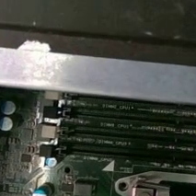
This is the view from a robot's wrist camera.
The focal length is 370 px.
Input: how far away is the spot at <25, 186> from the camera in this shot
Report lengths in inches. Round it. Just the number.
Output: 9
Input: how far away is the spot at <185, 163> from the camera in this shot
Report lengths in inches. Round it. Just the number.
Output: 8
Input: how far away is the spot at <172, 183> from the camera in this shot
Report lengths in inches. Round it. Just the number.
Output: 8
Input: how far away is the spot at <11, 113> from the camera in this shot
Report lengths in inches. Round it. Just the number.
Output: 9
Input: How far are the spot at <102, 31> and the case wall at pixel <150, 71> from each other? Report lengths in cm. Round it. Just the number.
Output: 1
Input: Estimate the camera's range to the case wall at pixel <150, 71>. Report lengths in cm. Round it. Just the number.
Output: 6
